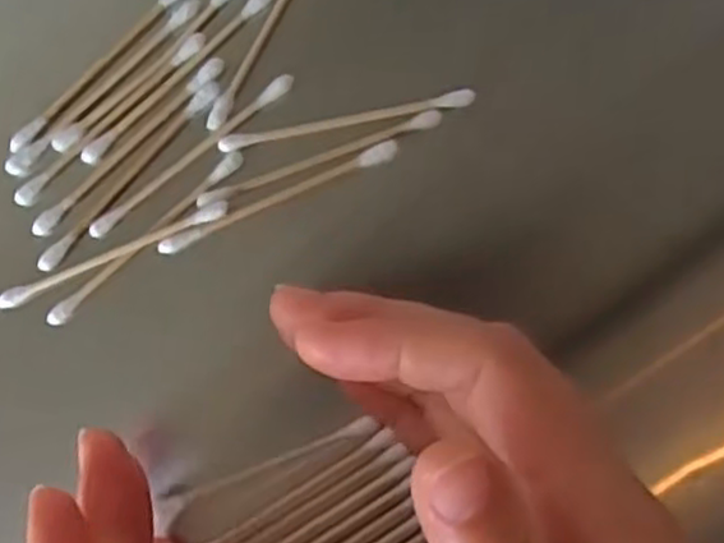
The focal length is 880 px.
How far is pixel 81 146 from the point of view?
0.248 metres

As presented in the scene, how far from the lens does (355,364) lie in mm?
197

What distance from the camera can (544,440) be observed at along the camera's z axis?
18.4 cm

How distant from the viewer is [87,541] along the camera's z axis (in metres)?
0.206

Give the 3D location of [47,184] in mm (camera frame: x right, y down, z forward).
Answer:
(-92, -25, 248)

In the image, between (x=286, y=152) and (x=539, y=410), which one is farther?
(x=286, y=152)

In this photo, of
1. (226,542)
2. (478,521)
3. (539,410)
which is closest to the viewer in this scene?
(478,521)

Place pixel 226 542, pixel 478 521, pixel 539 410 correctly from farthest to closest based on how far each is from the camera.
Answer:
pixel 226 542 → pixel 539 410 → pixel 478 521

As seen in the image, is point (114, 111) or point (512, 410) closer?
point (512, 410)

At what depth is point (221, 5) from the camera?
25.1 centimetres

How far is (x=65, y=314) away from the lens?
9.75 inches

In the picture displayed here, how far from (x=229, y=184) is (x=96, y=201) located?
0.039 m

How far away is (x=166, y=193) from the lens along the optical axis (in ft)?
0.823

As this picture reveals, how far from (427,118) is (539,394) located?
0.093 metres

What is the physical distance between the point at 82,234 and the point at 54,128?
0.107 feet

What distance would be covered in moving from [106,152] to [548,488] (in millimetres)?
151

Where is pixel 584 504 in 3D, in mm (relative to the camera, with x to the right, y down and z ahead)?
(43, 45, 178)

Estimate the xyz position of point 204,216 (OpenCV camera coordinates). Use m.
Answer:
(-0.045, -0.016, 0.245)

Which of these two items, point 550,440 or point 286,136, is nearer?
point 550,440

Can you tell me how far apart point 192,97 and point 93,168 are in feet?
0.116

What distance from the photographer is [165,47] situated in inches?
9.85

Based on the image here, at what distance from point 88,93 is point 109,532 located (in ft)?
0.405

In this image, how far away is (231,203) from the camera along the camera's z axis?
24.7 centimetres
